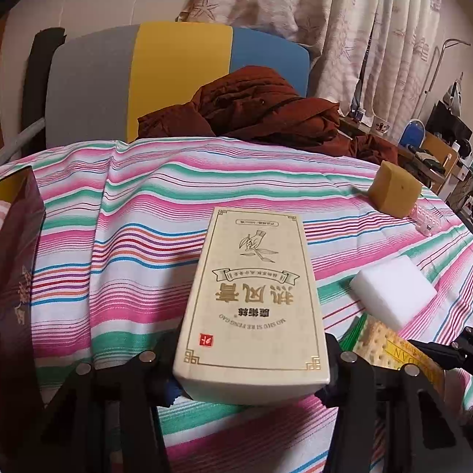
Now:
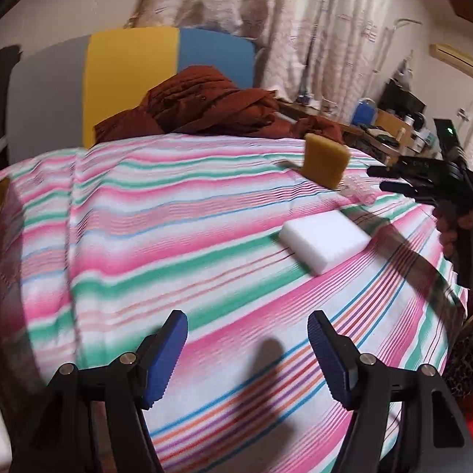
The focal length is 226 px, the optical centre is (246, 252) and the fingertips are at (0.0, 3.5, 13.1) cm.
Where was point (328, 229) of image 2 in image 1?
[402, 281]
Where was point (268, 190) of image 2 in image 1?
[333, 221]
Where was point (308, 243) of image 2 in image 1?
[380, 297]
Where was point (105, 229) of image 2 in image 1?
[141, 249]
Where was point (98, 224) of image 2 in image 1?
[133, 242]
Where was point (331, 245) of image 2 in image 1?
[402, 302]
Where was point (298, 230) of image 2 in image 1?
[372, 281]
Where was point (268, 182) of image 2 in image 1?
[332, 209]
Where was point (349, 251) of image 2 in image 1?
[419, 309]
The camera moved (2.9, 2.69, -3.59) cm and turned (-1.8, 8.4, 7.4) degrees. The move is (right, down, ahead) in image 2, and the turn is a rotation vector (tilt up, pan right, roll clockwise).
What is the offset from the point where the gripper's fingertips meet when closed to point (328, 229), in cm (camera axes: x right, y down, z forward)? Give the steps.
In image 1: (402, 281)
Lens distortion: too large to triangulate
Estimated depth ≈ 22.0 cm
Right of the camera ≈ 8.4 cm
Down from the camera ≈ -2.4 cm
From the fingertips = (right, down, depth) − fingertips = (8.4, -2.4, 22.0) − (0.0, 3.5, 13.1) = (8.4, -5.9, 8.9) cm
Between the fingers? no
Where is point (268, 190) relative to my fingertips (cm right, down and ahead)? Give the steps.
In image 1: (333, 221)
Lens distortion: too large to triangulate
Estimated depth ≈ 29.5 cm
Right of the camera ≈ 2.8 cm
Down from the camera ≈ -8.3 cm
From the fingertips = (right, down, depth) − fingertips = (2.8, -8.3, 29.5) − (0.0, 3.5, 13.1) = (2.8, -11.8, 16.4) cm
Between the fingers? no
